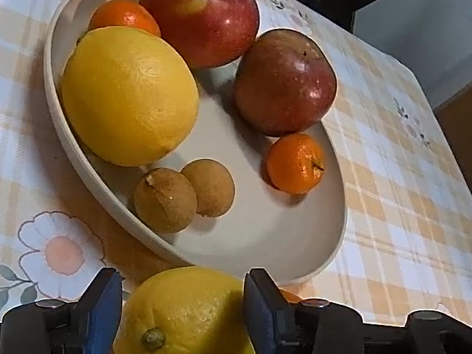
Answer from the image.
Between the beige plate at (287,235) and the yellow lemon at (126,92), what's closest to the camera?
the yellow lemon
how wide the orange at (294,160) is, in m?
0.035 m
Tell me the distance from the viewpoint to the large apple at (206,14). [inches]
10.5 in
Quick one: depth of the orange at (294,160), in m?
0.291 m
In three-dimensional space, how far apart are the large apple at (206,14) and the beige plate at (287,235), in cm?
12.9 cm
